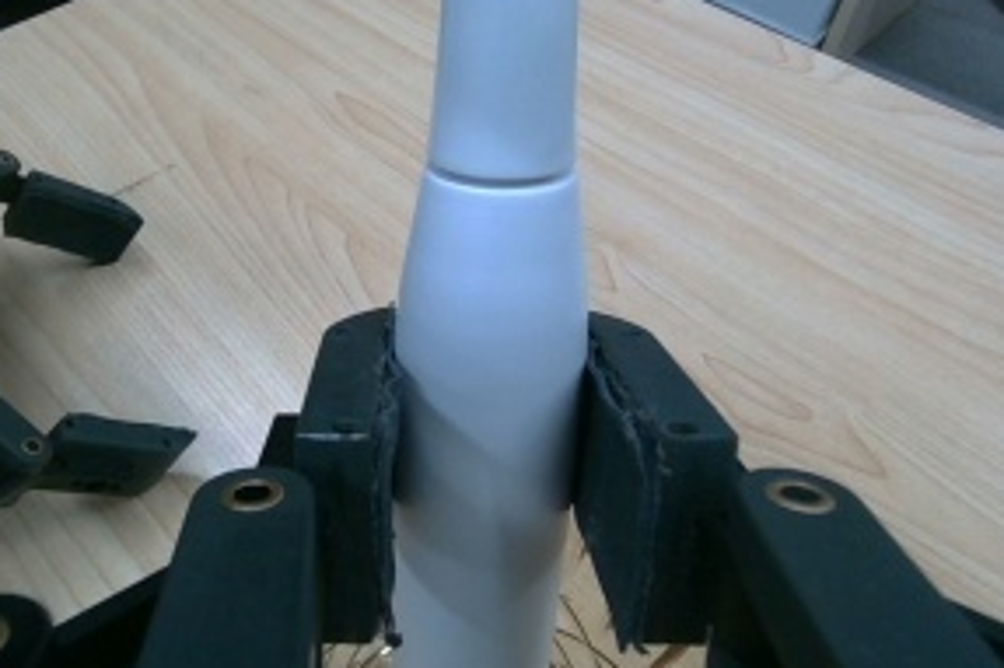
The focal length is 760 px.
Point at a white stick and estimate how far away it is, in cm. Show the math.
Position in the image: (495, 309)
Opposite edges: (397, 325), (585, 325)
Span in pixels = 585 - 397 = 188 px
True span ≈ 2.2 cm
Depth = focal length × true span / span in pixels = 760 × 2.2 / 188 = 8.9 cm
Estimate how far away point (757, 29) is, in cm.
36.6
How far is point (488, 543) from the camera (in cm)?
9.3
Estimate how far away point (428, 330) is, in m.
0.087
